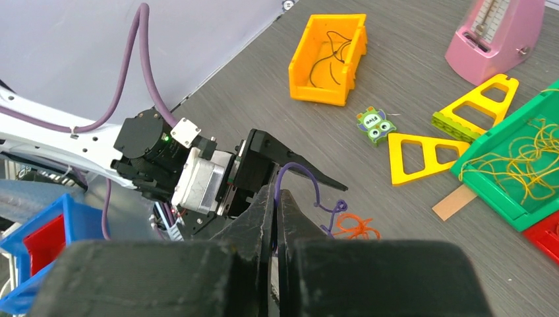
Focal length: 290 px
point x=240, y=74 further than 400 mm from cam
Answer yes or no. Yes
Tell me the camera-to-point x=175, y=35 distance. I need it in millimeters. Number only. 708
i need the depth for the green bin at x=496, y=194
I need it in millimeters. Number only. 396
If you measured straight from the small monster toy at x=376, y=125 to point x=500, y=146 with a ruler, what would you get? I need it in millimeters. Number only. 190
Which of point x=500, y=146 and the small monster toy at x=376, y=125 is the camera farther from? small monster toy at x=376, y=125
